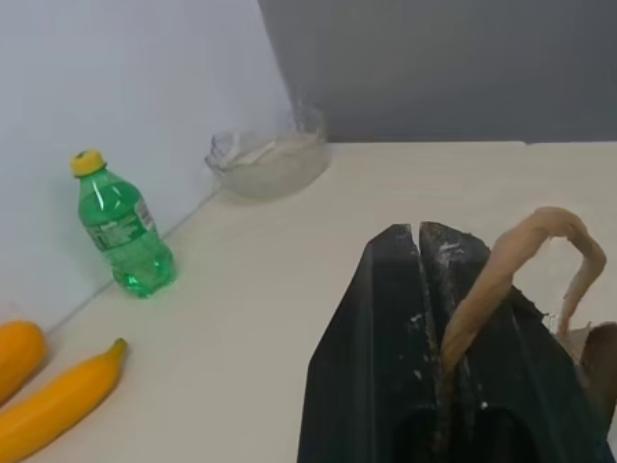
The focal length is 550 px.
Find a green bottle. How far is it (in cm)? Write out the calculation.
Position in the image: (116, 217)
Edge pixels: (79, 153), (157, 289)
Size in the image = √((157 − 79)² + (289 − 153)²) = 157 px
Physical size ≈ 16.6 cm
Depth = focal length × physical size / size in the image = 550 × 16.6 / 157 = 58.2 cm
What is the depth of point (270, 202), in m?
0.71
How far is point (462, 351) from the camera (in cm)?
6.2
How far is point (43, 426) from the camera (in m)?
0.42
